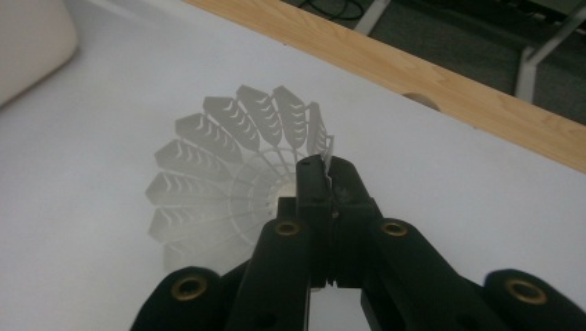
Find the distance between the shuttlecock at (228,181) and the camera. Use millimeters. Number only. 165
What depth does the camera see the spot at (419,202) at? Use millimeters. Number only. 235
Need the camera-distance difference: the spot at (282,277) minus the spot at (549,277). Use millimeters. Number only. -161
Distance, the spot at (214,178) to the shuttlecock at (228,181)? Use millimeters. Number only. 8
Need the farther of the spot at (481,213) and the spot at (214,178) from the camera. spot at (481,213)
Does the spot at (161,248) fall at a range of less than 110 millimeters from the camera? No.
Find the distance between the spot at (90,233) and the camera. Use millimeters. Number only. 188
